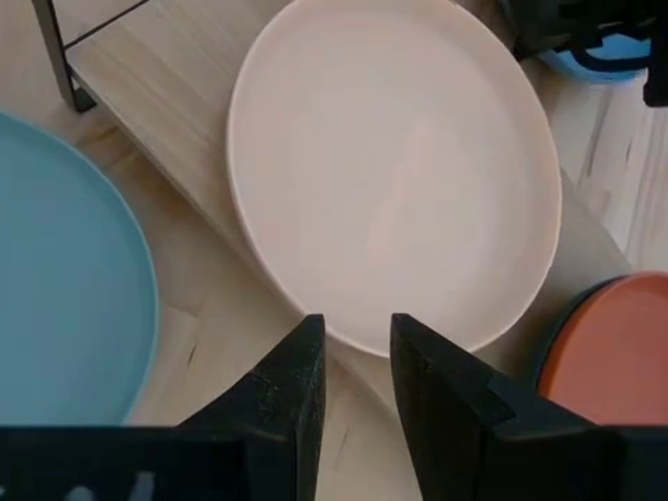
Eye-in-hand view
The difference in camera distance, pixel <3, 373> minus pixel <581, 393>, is -6.3cm.
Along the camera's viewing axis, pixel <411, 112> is 25.8cm out.
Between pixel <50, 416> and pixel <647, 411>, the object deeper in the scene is pixel <647, 411>.
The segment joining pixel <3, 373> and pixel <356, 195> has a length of 18.4cm.
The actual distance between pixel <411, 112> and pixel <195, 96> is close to 12.0cm.
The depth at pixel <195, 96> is 20.7cm.
